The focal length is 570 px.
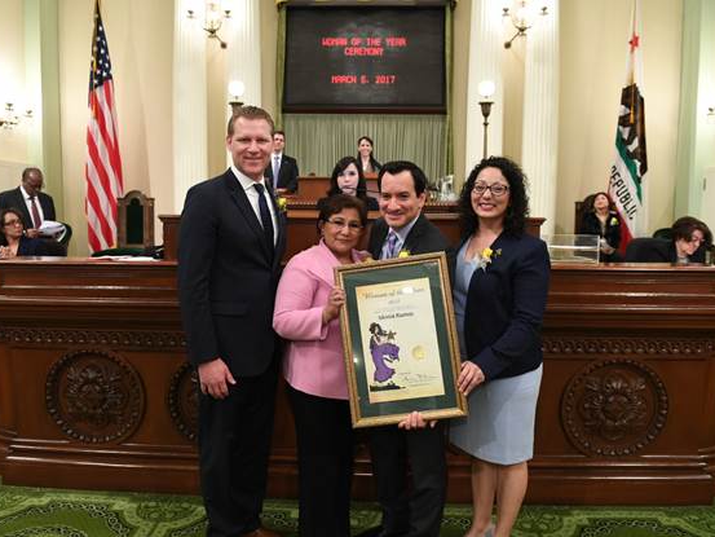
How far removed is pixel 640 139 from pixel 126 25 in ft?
29.8

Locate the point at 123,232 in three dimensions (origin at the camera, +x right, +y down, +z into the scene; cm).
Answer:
(-391, -60, 939)

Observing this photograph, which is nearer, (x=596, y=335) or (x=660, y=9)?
(x=596, y=335)

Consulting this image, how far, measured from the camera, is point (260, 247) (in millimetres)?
2291

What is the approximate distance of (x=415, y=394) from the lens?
2075mm

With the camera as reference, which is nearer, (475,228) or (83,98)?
(475,228)

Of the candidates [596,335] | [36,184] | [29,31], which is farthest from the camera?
[29,31]

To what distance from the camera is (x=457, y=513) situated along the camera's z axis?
298 cm

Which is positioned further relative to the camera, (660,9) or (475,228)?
(660,9)

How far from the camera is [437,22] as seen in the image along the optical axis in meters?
10.5

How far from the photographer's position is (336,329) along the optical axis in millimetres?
2176

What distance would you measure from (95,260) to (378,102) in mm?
8377

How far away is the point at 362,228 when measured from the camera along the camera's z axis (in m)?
2.23

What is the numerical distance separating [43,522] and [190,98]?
8.04 metres

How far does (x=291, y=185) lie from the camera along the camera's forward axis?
7.35 meters

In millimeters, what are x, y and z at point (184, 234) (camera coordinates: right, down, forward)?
(-679, -132, 2208)

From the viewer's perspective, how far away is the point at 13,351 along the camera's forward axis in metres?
3.12

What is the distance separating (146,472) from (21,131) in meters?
8.81

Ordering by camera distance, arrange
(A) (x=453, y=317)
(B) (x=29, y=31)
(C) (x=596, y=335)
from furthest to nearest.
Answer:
(B) (x=29, y=31)
(C) (x=596, y=335)
(A) (x=453, y=317)

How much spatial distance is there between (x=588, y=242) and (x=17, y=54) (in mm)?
10194

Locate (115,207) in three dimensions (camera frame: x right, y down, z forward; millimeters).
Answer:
(-4013, -1008, 9328)

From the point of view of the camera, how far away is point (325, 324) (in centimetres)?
212

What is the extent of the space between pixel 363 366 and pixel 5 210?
4.17 metres
